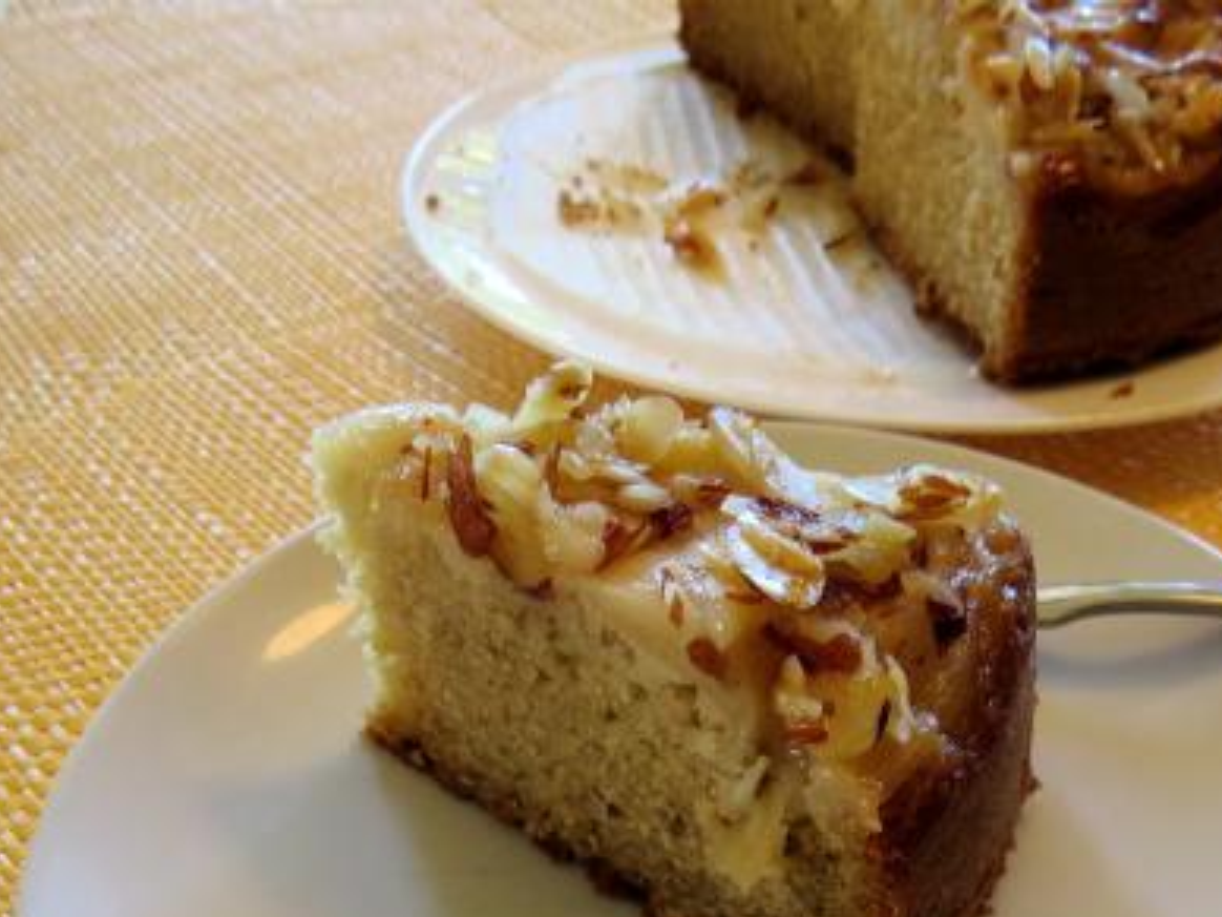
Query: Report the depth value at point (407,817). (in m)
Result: around 0.373m
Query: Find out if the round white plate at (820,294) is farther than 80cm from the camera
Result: no
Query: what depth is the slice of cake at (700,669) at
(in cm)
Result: around 33.1cm
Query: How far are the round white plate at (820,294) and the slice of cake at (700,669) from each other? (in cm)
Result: around 19.6cm
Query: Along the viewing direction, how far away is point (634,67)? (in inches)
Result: around 24.1in
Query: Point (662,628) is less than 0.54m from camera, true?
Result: yes
